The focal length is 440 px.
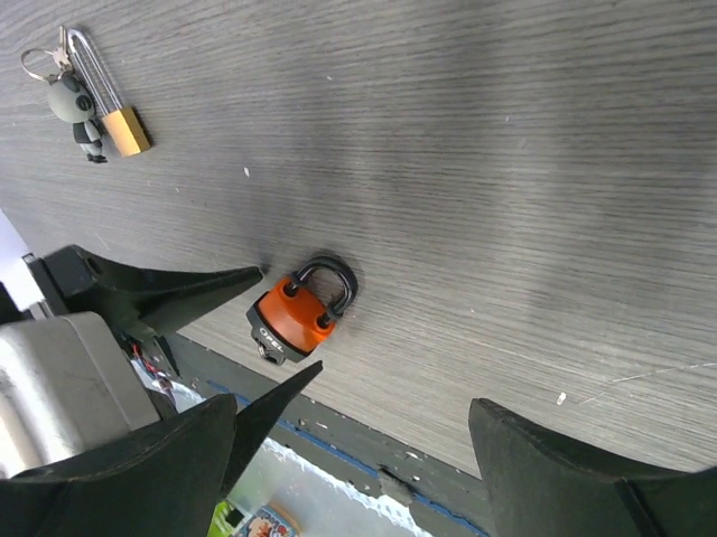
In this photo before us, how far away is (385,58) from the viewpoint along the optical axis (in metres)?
0.16

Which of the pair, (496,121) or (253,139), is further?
(253,139)

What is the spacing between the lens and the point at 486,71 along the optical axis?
0.470ft

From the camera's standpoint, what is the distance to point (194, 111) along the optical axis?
272 mm

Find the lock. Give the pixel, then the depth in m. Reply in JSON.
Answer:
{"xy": [294, 310], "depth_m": 0.257}

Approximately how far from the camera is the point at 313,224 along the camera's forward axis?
10.91 inches

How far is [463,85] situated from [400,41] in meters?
0.03

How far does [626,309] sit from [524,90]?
9.7cm

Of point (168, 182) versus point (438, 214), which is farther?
point (168, 182)

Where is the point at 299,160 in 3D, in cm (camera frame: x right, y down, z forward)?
(-3.3, -5.9, 24.1)

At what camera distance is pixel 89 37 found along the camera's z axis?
289 millimetres

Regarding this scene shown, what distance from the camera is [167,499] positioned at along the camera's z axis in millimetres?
98

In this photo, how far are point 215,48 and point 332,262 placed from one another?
0.13m

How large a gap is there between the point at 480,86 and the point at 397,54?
0.03 metres

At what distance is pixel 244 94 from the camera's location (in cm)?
23.0

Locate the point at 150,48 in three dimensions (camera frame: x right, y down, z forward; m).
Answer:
(-0.123, -0.129, 0.254)

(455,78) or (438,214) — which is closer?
(455,78)

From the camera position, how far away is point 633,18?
11.1 centimetres
